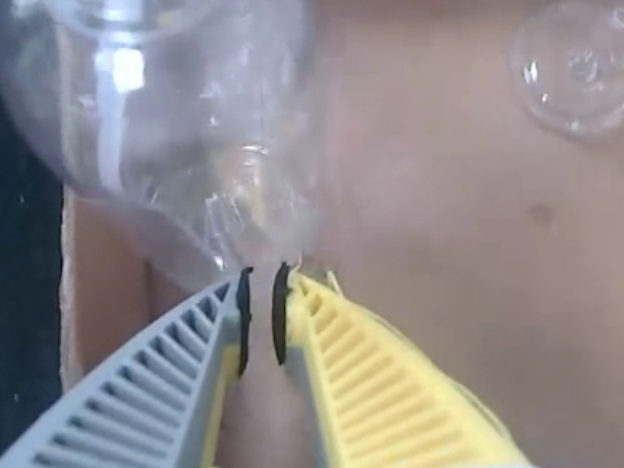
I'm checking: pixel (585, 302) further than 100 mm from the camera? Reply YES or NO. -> YES
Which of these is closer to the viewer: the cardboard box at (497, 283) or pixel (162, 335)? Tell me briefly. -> Going with pixel (162, 335).
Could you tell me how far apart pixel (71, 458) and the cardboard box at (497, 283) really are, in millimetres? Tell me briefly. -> Looks like 120 mm.
